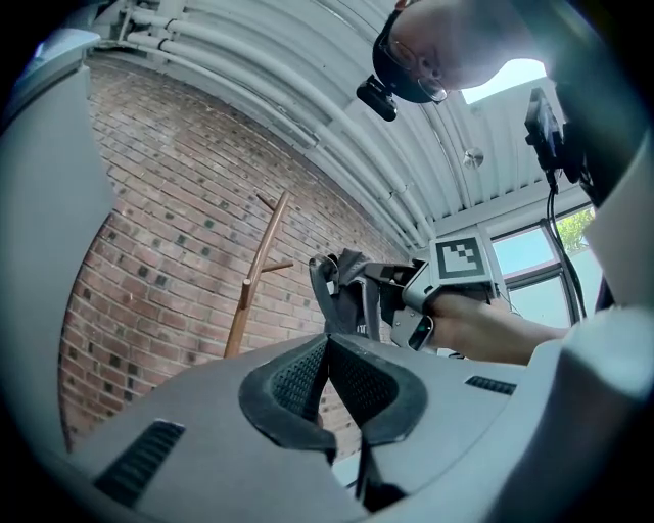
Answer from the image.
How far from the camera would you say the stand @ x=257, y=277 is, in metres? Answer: 0.377
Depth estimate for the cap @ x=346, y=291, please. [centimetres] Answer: 27.1
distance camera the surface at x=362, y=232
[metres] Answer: 1.423
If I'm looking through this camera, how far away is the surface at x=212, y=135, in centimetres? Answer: 62.0
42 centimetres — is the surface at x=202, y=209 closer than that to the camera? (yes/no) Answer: no
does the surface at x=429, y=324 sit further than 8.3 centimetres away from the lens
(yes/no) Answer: yes
